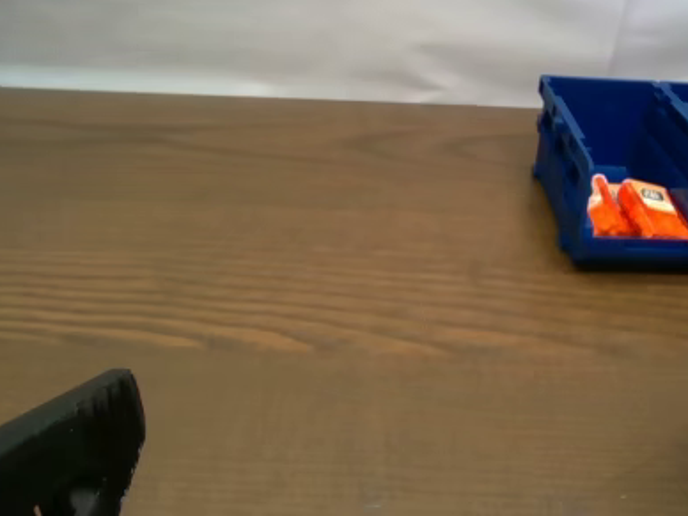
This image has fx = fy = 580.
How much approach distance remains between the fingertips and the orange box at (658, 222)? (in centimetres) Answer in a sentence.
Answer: The approach-axis offset between the TCP and the orange box at (658, 222) is 27.3 centimetres.
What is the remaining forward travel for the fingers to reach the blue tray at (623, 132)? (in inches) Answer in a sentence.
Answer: The forward offset of the blue tray at (623, 132) from the gripper's fingertips along the tool axis is 15.3 inches.
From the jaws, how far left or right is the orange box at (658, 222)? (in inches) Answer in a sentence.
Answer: The lateral offset of the orange box at (658, 222) from the gripper fingertips is 5.9 inches right.
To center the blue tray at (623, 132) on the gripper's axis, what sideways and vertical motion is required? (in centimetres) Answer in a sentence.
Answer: To line the gripper up with the blue tray at (623, 132) in its own frame, it should move 15.3 centimetres right and 8.9 centimetres down.
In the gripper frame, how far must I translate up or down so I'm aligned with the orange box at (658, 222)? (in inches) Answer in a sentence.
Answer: The TCP, moving up or down in the tool frame to center on the orange box at (658, 222), needs to go 4.3 inches down.
